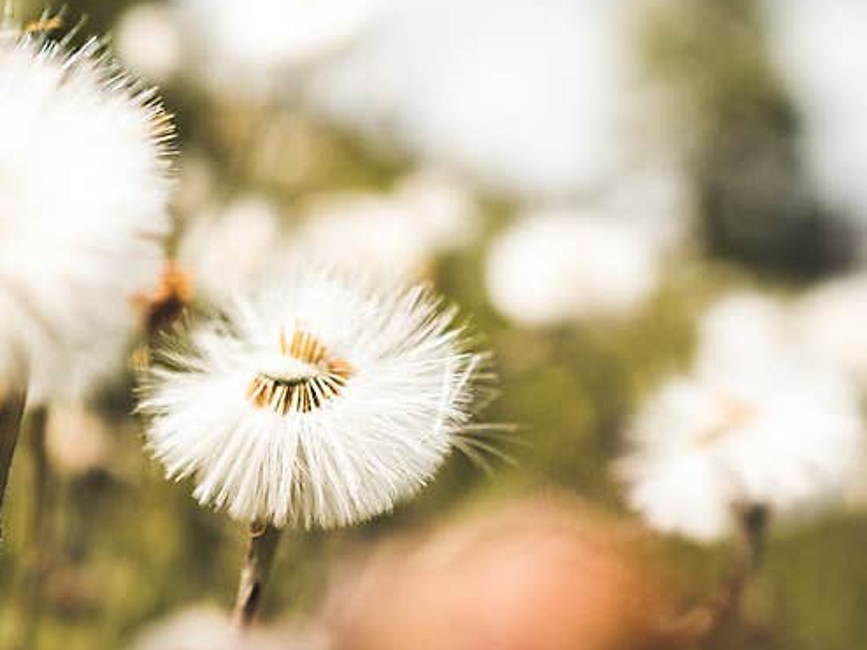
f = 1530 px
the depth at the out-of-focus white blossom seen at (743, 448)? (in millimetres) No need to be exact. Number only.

229

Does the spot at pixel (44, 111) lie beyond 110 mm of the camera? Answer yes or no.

yes

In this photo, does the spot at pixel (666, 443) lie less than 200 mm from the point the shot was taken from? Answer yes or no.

no

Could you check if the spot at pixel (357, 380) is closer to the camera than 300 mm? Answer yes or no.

yes

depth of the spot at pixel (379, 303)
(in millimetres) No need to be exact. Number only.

178

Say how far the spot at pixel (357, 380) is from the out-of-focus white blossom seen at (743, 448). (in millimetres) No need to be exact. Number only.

85

